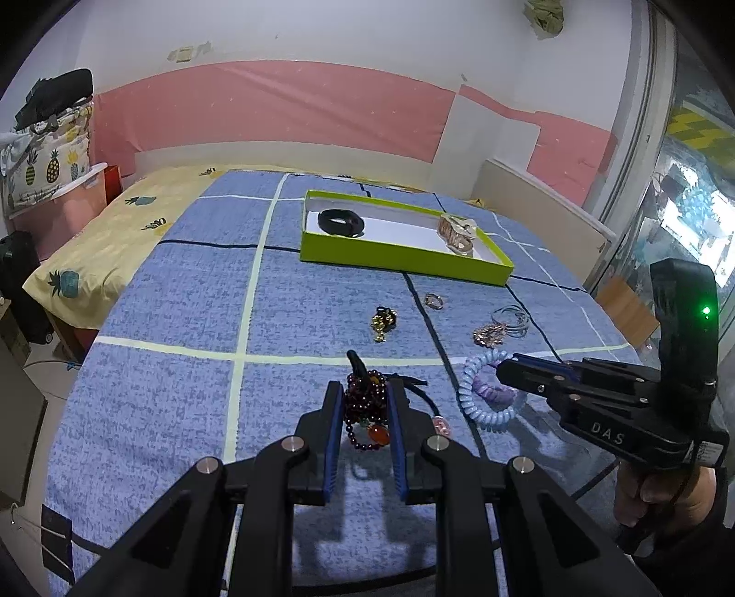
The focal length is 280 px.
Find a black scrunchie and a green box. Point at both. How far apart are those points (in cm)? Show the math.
Black scrunchie: at (350, 227), depth ≈ 34.5 cm
Green box: at (409, 222), depth ≈ 43.5 cm
Difference across the image ≈ 9.8 cm
Depth difference = 43.5 - 34.5 = 9.0 cm
Total distance = sqrt(difference across the image^2 + depth difference^2) = sqrt(9.8^2 + 9.0^2) = 13.3 cm
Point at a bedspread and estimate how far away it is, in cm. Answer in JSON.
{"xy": [225, 339], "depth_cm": 19.6}
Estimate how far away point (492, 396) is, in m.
0.204
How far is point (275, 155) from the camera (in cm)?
127.0
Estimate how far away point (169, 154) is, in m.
1.100
